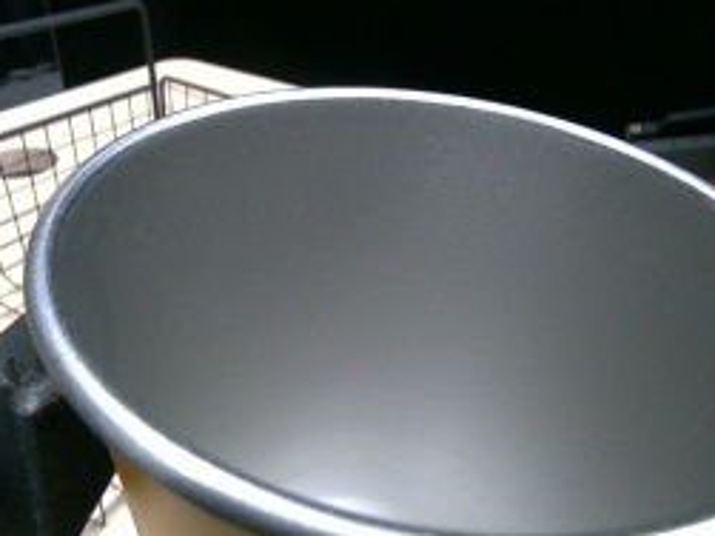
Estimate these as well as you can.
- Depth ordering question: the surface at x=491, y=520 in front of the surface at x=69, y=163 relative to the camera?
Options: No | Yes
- Yes
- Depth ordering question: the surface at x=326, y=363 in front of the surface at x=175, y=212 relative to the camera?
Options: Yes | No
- No
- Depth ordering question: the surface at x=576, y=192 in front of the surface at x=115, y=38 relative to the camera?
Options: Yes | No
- Yes
